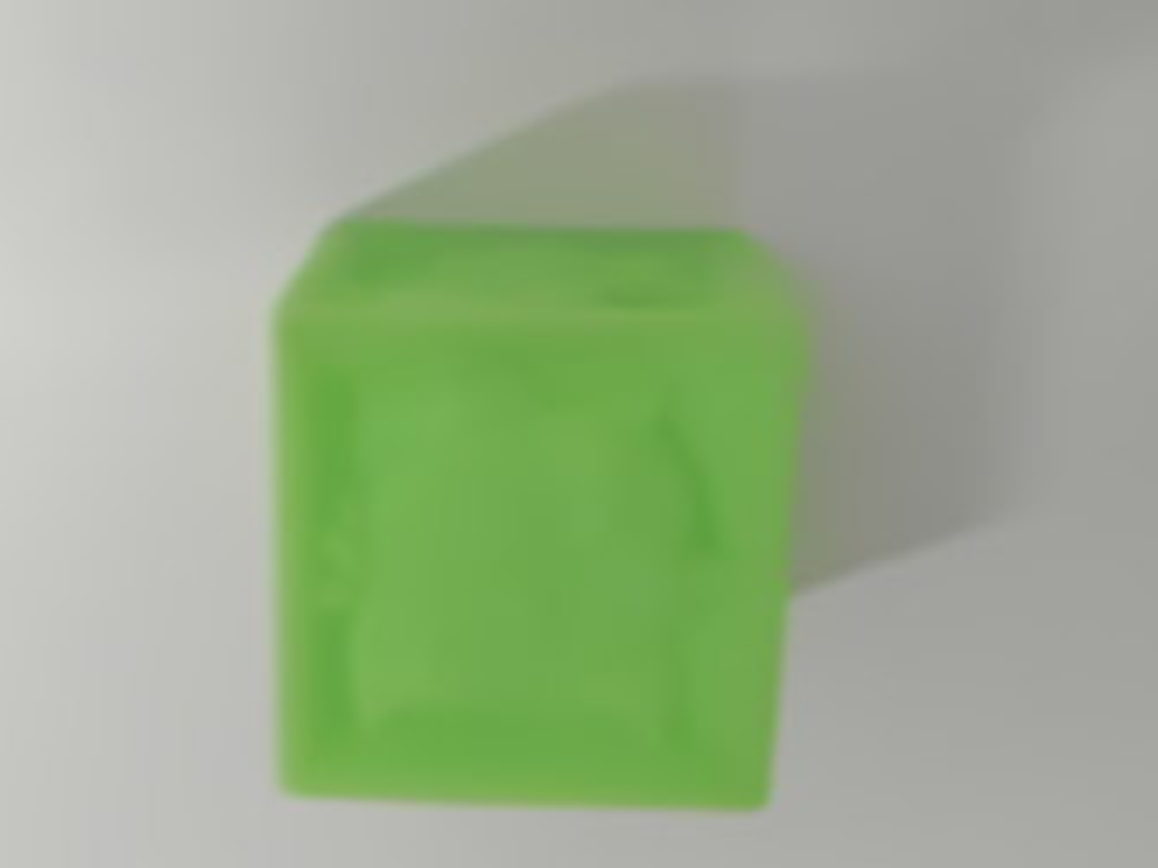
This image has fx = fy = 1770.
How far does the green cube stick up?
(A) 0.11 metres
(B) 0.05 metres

B

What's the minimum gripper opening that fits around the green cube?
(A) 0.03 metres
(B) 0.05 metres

B

